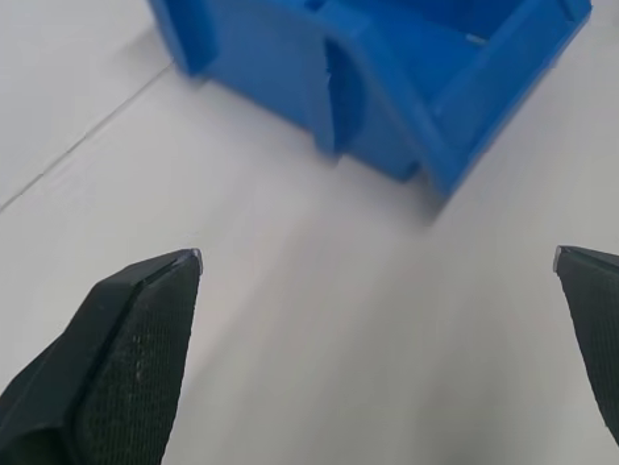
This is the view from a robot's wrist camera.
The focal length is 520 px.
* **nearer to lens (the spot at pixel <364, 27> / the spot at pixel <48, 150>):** the spot at pixel <364, 27>
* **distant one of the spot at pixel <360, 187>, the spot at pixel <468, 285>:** the spot at pixel <360, 187>
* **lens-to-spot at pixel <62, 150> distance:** 27.5 centimeters
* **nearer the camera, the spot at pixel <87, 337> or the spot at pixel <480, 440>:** the spot at pixel <87, 337>
